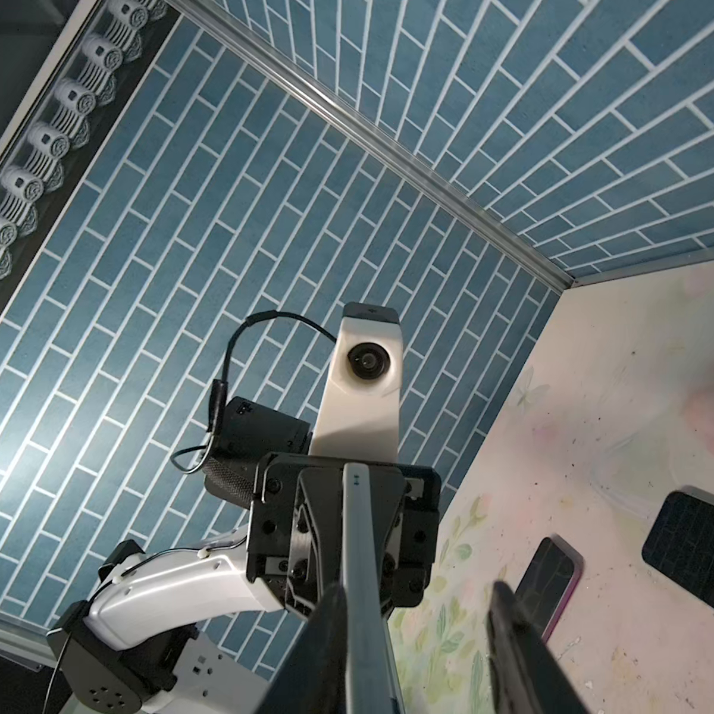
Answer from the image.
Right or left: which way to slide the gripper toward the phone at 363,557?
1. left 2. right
1
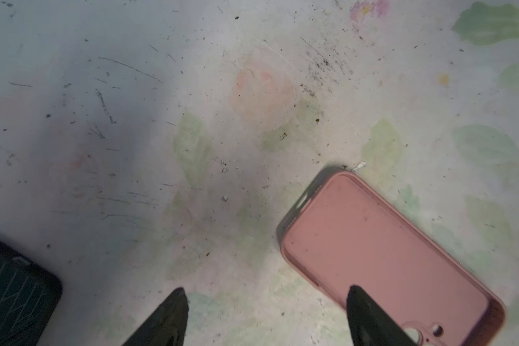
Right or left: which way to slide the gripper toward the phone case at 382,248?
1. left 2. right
2
